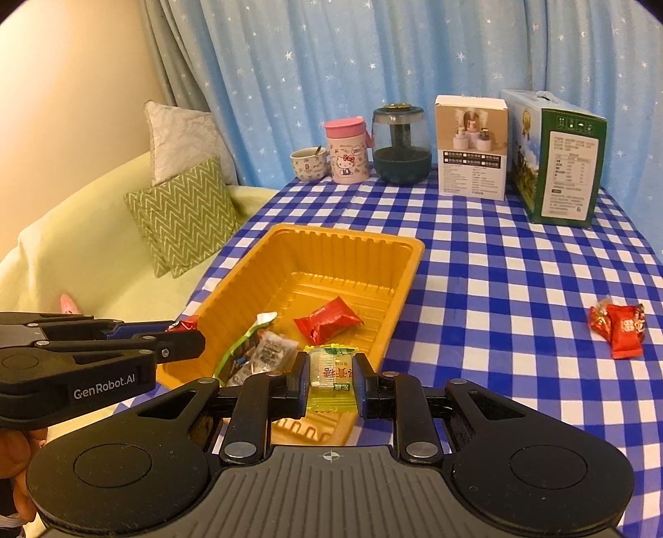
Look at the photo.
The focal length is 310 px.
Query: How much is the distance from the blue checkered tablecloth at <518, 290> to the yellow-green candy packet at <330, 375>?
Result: 33.2 cm
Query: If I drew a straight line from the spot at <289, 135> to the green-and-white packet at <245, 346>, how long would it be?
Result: 96.5 cm
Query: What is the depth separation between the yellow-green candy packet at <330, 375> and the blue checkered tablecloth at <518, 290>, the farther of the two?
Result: 22.2 cm
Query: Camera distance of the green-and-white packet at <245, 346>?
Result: 33.4 cm
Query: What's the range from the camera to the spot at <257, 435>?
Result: 6.2 cm
